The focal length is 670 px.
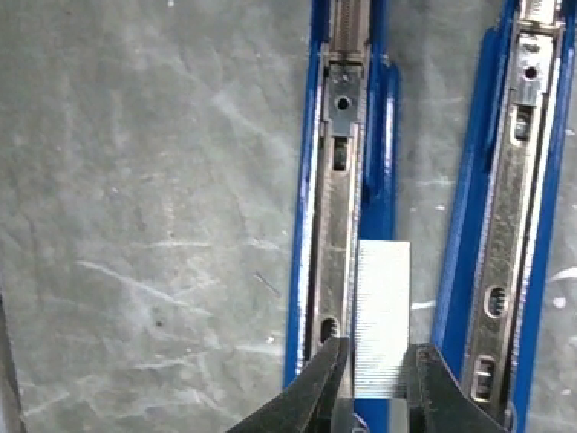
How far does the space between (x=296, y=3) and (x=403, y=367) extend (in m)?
0.153

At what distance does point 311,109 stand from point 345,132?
1.4 cm

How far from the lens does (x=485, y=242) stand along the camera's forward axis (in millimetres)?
193

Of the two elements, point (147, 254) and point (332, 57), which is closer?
point (332, 57)

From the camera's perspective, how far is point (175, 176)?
0.248 meters

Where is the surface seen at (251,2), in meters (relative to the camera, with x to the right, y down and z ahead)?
(-0.012, -0.076, 0.249)

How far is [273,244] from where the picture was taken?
0.238 meters

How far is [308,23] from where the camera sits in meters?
0.243

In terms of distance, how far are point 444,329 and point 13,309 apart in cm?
15.5

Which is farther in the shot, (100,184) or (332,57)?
(100,184)

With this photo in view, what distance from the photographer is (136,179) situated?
0.251 m

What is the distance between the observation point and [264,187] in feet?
0.790

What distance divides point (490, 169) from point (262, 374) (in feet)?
0.345

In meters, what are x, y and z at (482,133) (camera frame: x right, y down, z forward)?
(0.065, -0.028, 0.216)

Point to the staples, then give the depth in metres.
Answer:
[381,312], 0.144 metres

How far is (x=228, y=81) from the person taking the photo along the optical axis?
24.8 centimetres

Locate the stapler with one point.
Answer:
(515, 170)

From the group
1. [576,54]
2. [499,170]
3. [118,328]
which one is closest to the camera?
[499,170]

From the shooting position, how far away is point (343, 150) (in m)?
0.210
